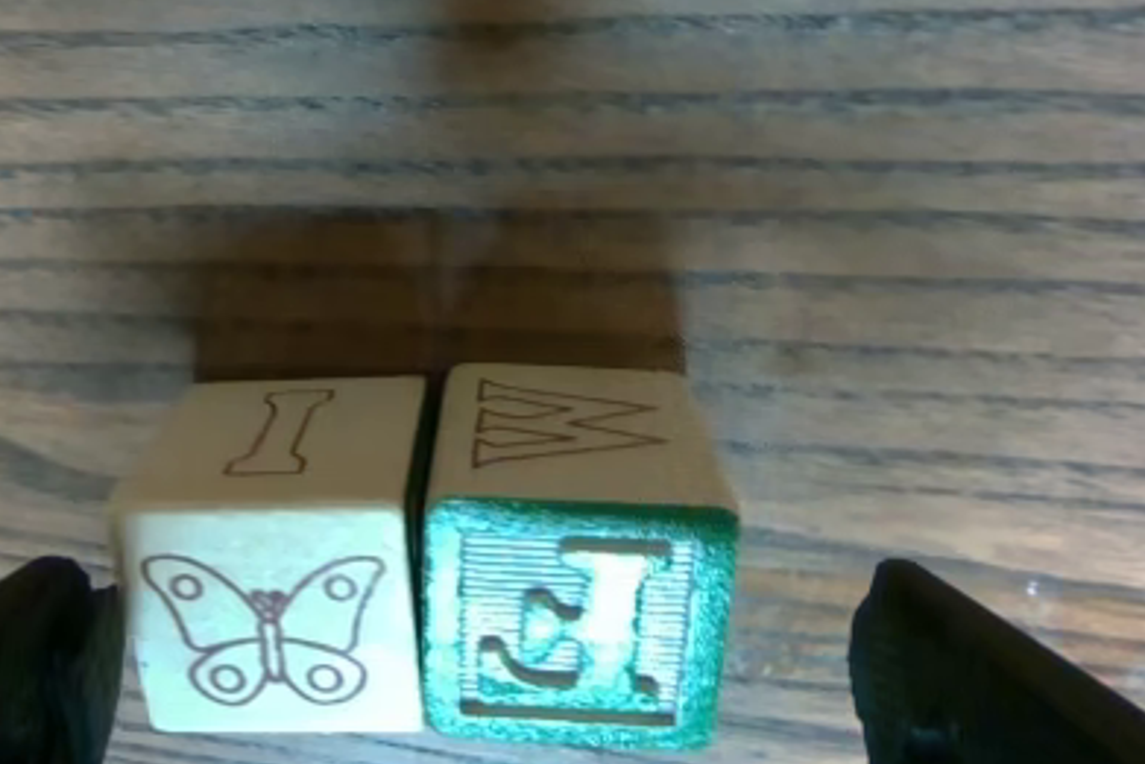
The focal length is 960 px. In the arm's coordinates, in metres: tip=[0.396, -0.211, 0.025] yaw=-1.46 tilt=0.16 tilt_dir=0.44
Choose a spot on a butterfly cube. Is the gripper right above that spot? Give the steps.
Butterfly cube: pixel (262, 496)
Where the gripper would land: (440, 613)
Gap right in the image ≈ -0.019 m
Gap up in the image ≈ 0.011 m
Image right, in the arm's axes = (cos(yaw), sin(yaw)) = (cos(-1.46), sin(-1.46)) = (0.111, -0.994)
Image up, in the arm's axes = (-sin(yaw), cos(yaw)) = (0.994, 0.111)
Move = gap right × image right + gap up × image up = -0.019 × (0.111, -0.994) + 0.011 × (0.994, 0.111) = (0.009, 0.020) m
New position = tip + move = (0.396, -0.211) + (0.009, 0.020) = (0.405, -0.191) m
Distance to move = √(0.009² + 0.020²) = 0.022 m
Lined up (within 0.02 m)? 0.022 ≥ 0.02, so no
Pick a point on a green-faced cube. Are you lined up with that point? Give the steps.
Green-faced cube: pixel (581, 525)
Where the gripper would land: (440, 613)
Gap right in the image ≈ 0.013 m
Gap up in the image ≈ 0.011 m
Image right, in the arm's axes = (cos(yaw), sin(yaw)) = (cos(-1.46), sin(-1.46)) = (0.111, -0.994)
Image up, in the arm's axes = (-sin(yaw), cos(yaw)) = (0.994, 0.111)
Move = gap right × image right + gap up × image up = 0.013 × (0.111, -0.994) + 0.011 × (0.994, 0.111) = (0.012, -0.012) m
New position = tip + move = (0.396, -0.211) + (0.012, -0.012) = (0.408, -0.223) m
Distance to move = √(0.012² + (-0.012)²) = 0.017 m
Lined up (within 0.02 m)? 0.017 < 0.02, so yes
